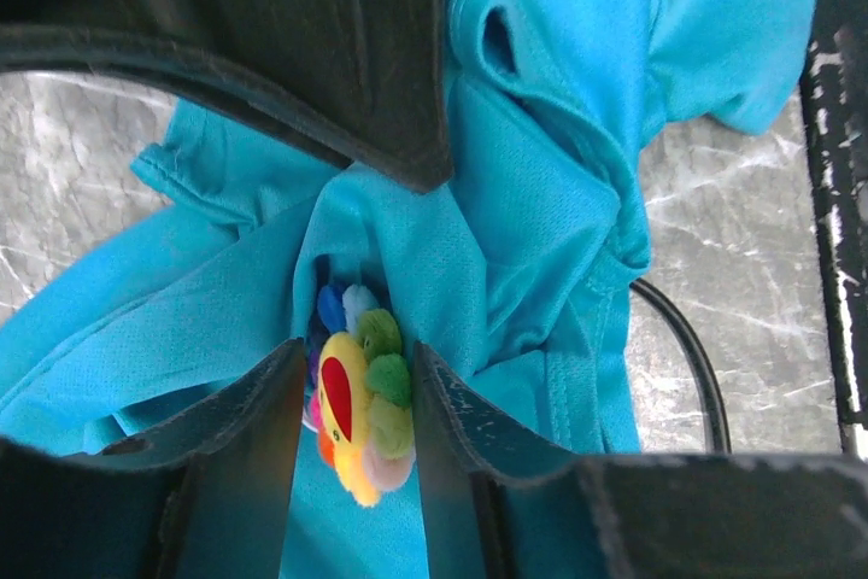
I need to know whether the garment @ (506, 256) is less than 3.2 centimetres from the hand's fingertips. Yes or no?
no
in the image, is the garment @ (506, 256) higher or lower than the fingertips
higher
